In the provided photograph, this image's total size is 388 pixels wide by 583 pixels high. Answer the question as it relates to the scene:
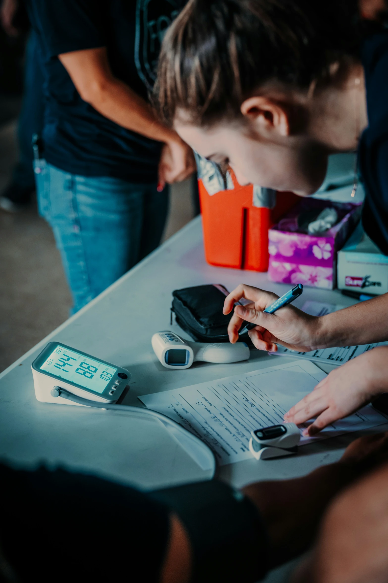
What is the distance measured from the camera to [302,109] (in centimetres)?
66

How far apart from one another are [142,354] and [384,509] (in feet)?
1.66

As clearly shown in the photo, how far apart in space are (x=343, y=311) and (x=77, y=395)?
48 cm

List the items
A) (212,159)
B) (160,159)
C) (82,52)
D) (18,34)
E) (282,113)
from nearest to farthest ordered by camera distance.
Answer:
1. (282,113)
2. (212,159)
3. (82,52)
4. (160,159)
5. (18,34)

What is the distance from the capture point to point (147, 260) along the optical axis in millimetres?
1296

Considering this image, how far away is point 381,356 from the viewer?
0.70 metres

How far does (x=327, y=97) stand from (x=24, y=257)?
2586 mm

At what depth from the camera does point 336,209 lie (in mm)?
1214

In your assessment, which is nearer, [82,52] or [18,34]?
[82,52]

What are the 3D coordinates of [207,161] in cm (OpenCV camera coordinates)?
(3, -29, 106)

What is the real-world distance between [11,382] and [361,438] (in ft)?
1.93

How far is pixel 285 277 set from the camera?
115 cm

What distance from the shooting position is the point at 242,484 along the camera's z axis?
2.11 feet

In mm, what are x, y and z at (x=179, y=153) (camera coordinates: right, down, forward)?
(-40, -378, 1314)

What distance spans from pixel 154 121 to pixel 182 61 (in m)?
0.66

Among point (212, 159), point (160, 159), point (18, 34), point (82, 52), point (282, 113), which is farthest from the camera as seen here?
point (18, 34)

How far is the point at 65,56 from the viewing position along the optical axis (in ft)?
3.71

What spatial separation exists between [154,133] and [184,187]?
115 inches

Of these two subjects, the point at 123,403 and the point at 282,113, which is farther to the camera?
the point at 123,403

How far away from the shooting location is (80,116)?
1295mm

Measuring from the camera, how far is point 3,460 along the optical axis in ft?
2.18

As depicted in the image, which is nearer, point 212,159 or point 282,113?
point 282,113

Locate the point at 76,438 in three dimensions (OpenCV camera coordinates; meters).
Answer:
(-0.18, 0.22, 0.72)
